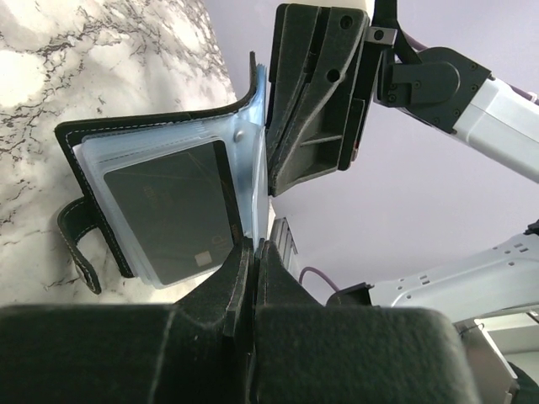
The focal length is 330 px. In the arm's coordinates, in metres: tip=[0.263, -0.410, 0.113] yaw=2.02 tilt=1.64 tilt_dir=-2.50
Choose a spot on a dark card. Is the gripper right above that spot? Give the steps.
Dark card: at (174, 198)
Where the gripper would land: (87, 290)
Error right in the picture ≈ -0.024 m (measured parallel to the ground, though from here the point appears right of the landing spot)
Error up in the picture ≈ 0.022 m
Picture right, in the arm's axes = (cos(yaw), sin(yaw)) = (cos(2.02), sin(2.02)) = (-0.434, 0.901)
Picture up, in the arm's axes = (-sin(yaw), cos(yaw)) = (-0.901, -0.434)
Move = error right * picture right + error up * picture up = -0.024 * (-0.434, 0.901) + 0.022 * (-0.901, -0.434) = (-0.009, -0.031) m
New position = tip + move = (0.263, -0.410) + (-0.009, -0.031) = (0.254, -0.441) m
Distance to move = sqrt((-0.009)^2 + (-0.031)^2) = 0.032 m
Lined up (within 0.02 m)? 0.032 >= 0.02, so no
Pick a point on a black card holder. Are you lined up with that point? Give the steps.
Black card holder: at (82, 216)
Where the gripper would land: (87, 290)
Error right in the picture ≈ -0.025 m
Error up in the picture ≈ 0.030 m
Picture right, in the arm's axes = (cos(yaw), sin(yaw)) = (cos(2.02), sin(2.02)) = (-0.434, 0.901)
Picture up, in the arm's axes = (-sin(yaw), cos(yaw)) = (-0.901, -0.434)
Move = error right * picture right + error up * picture up = -0.025 * (-0.434, 0.901) + 0.030 * (-0.901, -0.434) = (-0.016, -0.036) m
New position = tip + move = (0.263, -0.410) + (-0.016, -0.036) = (0.247, -0.446) m
Distance to move = sqrt((-0.016)^2 + (-0.036)^2) = 0.039 m
Lined up (within 0.02 m)? 0.039 >= 0.02, so no
